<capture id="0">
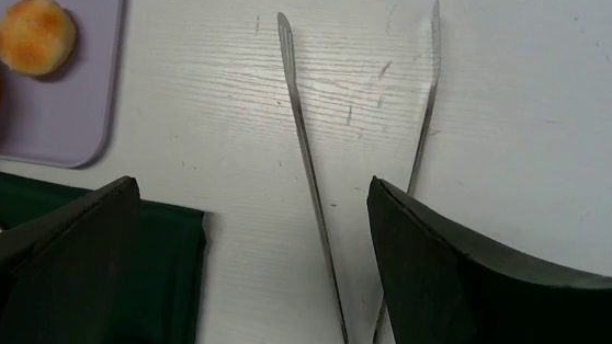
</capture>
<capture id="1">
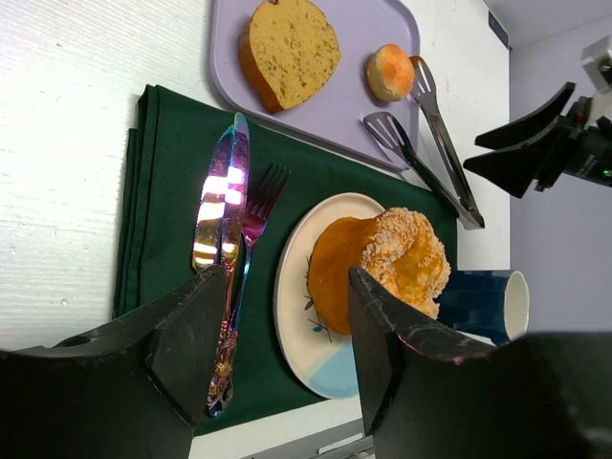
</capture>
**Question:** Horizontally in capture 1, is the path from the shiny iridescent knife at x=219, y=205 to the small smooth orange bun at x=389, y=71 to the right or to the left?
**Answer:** Right

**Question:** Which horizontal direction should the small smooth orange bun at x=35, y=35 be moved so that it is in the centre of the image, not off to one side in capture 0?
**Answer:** Right

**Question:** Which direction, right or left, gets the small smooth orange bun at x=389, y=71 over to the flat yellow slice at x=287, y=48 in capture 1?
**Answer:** Left

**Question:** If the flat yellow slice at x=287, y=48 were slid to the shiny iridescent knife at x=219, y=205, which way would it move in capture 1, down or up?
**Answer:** Down

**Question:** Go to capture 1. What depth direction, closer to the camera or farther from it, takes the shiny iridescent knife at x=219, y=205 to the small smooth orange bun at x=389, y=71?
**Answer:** Farther

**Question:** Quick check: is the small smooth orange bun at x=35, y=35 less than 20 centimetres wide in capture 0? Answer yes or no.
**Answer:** Yes

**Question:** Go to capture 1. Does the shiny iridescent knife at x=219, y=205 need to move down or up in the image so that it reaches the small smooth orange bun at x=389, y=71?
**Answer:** Up

